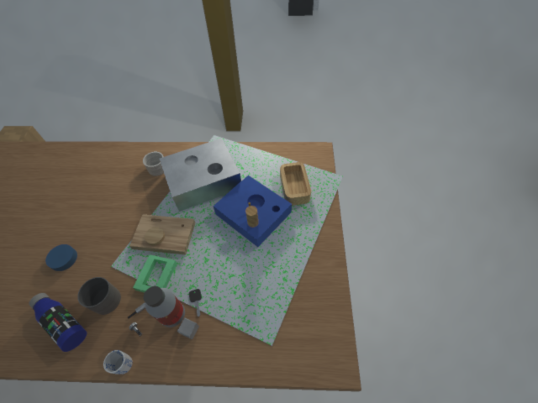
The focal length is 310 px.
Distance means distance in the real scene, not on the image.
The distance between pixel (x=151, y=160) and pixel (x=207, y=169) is 18.0 cm.
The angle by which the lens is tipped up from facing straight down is 35°.
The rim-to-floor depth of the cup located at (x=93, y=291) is 5.0 cm.
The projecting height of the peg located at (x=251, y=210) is 4.5 cm.
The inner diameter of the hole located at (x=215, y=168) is 3.5 cm.
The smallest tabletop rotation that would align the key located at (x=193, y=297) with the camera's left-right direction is 72°.
